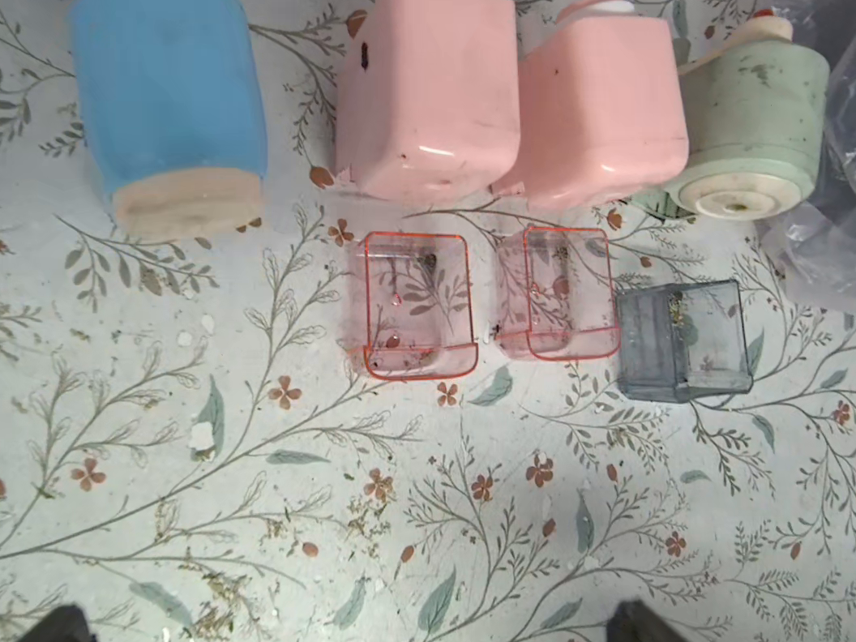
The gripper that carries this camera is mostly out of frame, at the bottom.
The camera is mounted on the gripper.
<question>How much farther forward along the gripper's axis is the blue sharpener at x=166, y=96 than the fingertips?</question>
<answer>Around 0.106m.</answer>
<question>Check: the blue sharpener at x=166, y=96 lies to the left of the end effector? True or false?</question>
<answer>True.</answer>
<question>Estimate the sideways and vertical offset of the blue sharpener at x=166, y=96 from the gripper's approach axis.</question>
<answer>Left 0.057m, up 0.072m.</answer>
